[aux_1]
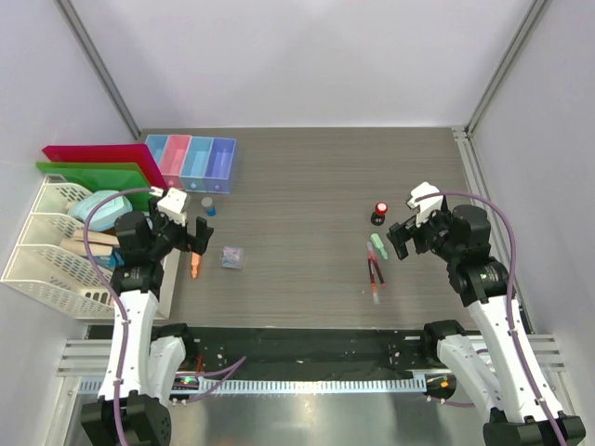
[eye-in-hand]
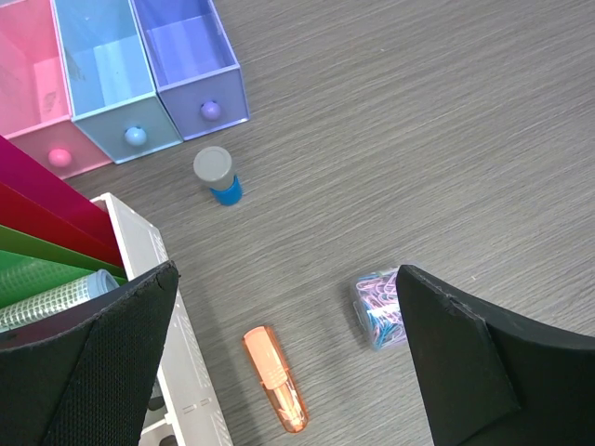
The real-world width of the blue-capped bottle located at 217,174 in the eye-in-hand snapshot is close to 2.8 cm.
